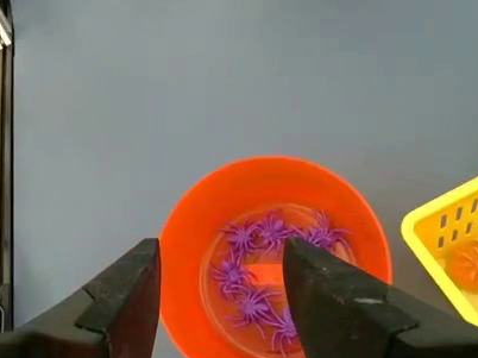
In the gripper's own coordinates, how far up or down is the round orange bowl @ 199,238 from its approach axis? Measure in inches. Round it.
down by 2 in
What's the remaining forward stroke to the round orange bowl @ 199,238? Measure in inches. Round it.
about 5 in
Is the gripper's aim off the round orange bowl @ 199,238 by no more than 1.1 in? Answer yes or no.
no
